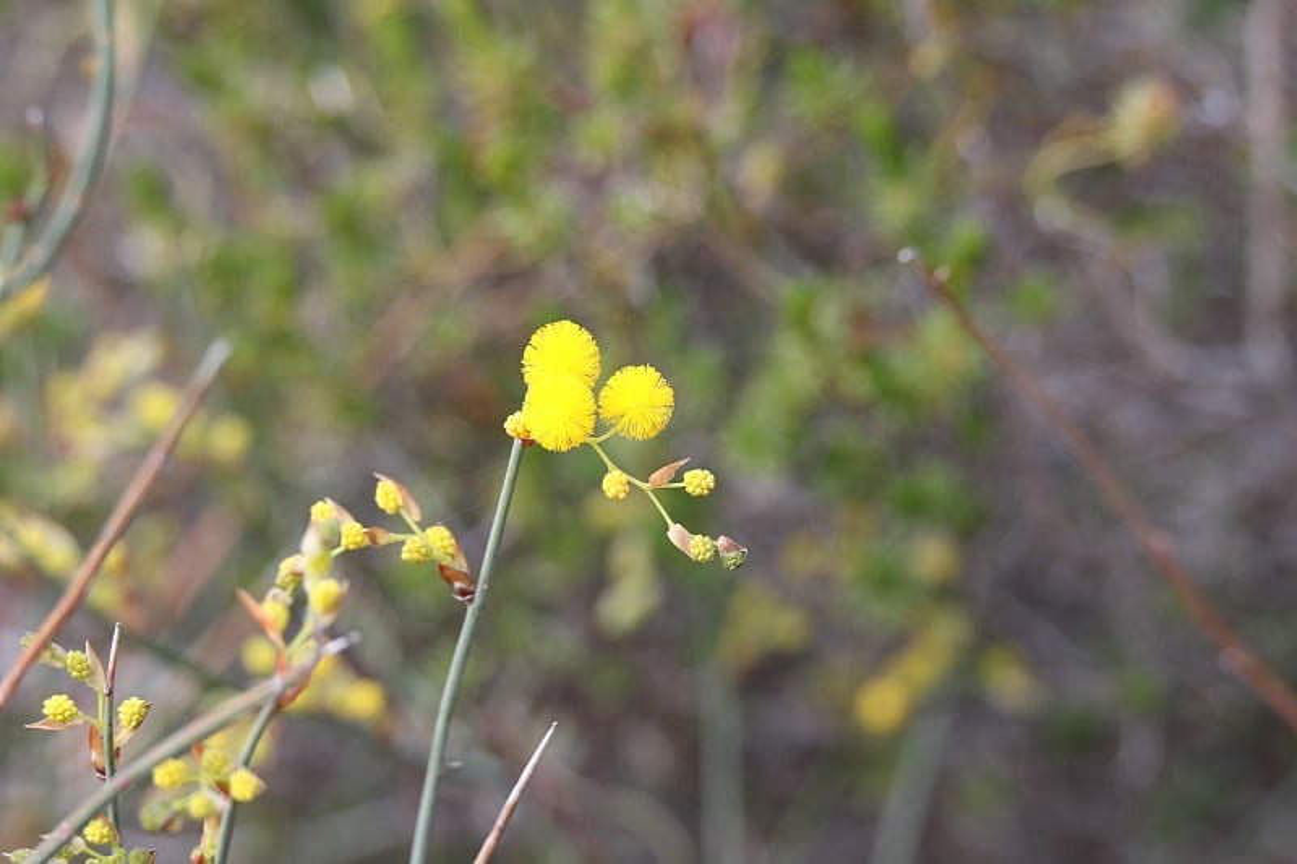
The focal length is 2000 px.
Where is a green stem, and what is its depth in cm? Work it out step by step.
Position in the image: (459, 665)
Edges: (410, 863), (517, 441)
Apparent size = √((517 − 410)² + (863 − 441)²) = 435 px
Actual size ≈ 4.4 cm
Depth = focal length × actual size / apparent size = 2000 × 4.4 / 435 = 20.2 cm
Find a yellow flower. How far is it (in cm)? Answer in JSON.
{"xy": [561, 354], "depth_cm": 19.8}
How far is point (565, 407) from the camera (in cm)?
19.5
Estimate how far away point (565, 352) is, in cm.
19.8
